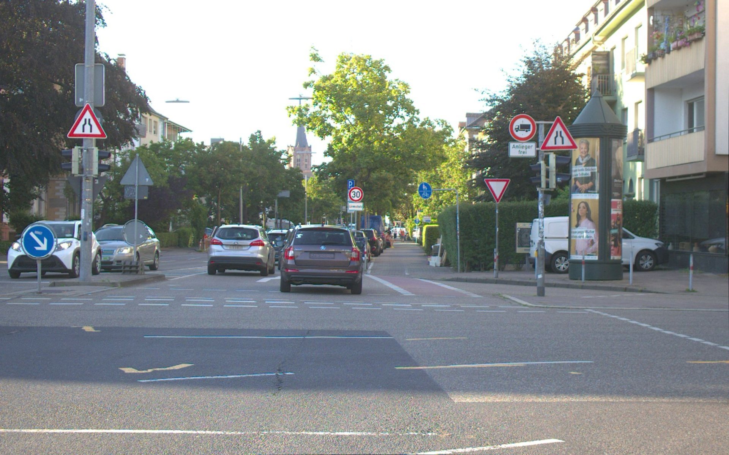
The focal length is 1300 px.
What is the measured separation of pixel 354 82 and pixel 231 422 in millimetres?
56333

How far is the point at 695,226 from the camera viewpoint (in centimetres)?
4523

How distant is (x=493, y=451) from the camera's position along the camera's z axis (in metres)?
8.01

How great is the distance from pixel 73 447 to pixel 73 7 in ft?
180

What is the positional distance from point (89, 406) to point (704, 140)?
108 feet

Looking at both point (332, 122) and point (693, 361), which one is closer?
point (693, 361)

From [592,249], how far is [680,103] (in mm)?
10507

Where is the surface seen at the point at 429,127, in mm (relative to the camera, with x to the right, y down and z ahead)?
(3446, -4901, 66858)

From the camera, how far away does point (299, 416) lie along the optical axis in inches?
366

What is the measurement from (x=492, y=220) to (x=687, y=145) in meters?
7.43

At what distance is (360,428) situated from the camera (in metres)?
8.94

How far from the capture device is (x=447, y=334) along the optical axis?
16.3 metres

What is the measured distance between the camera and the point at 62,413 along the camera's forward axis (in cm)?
921

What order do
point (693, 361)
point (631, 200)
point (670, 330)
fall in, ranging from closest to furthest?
1. point (693, 361)
2. point (670, 330)
3. point (631, 200)

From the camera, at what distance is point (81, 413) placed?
9.18 m

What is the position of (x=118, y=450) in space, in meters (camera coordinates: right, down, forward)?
(-1.47, 1.37, 7.86)

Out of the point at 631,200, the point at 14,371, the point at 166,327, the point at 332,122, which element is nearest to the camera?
the point at 14,371

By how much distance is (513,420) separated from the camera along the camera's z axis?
9.07 metres

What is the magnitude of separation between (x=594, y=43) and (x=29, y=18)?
26.5m

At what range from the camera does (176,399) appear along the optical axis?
32.5 feet

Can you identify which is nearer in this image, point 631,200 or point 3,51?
point 631,200

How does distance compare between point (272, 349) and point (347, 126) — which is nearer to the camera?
point (272, 349)

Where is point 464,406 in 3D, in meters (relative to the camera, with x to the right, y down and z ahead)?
(0.77, 1.38, 9.81)
